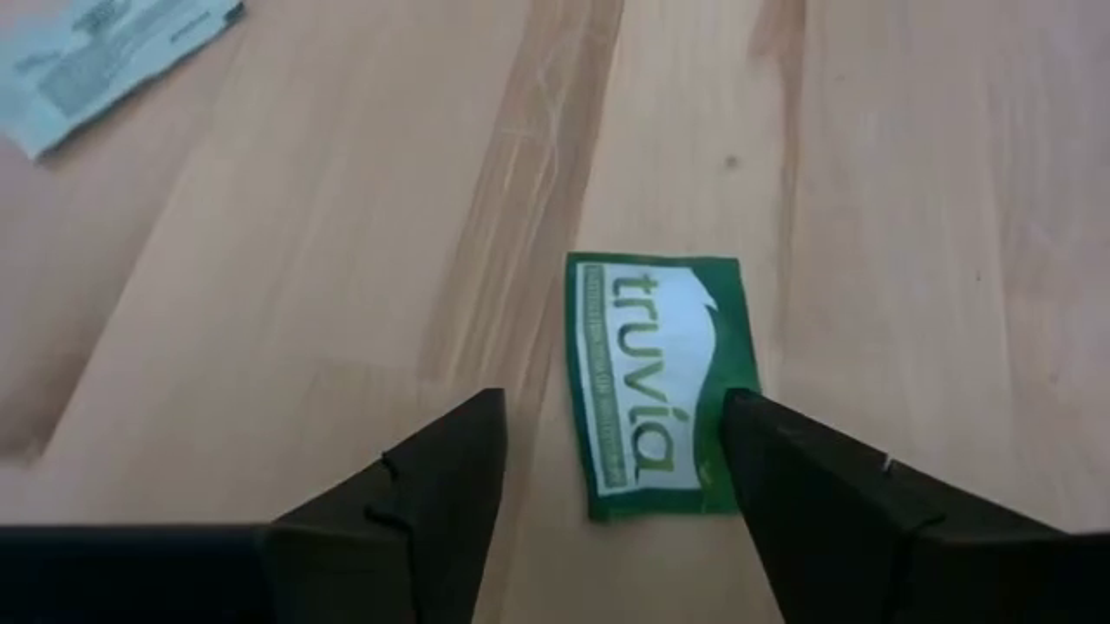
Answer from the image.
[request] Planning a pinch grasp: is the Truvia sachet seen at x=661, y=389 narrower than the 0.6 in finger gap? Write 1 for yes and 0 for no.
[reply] 0
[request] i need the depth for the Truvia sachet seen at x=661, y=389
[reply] 10.3 cm.
